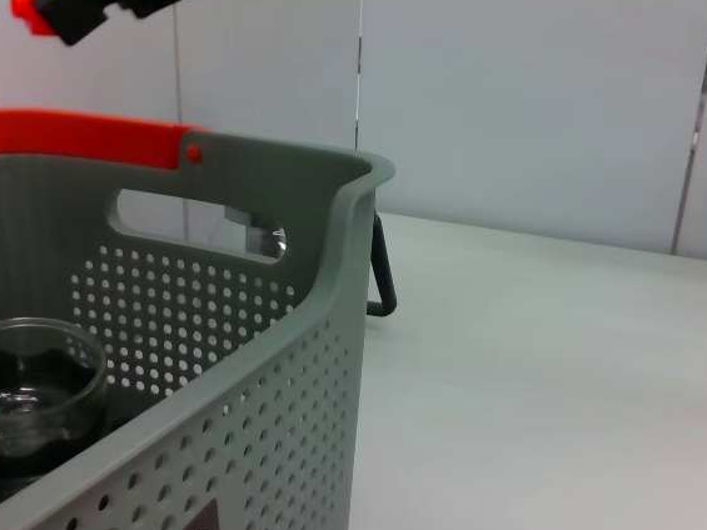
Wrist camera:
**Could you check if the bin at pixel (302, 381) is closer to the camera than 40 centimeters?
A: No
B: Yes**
B

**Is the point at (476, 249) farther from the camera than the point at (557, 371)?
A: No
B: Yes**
B

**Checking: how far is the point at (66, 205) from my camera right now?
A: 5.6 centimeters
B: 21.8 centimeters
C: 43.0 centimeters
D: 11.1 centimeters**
C

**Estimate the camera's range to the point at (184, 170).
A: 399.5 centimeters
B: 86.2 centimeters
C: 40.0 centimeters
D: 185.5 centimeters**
C

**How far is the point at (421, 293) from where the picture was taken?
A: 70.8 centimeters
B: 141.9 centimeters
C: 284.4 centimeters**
A

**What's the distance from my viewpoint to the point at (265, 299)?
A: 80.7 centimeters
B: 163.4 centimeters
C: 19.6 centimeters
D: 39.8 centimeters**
D

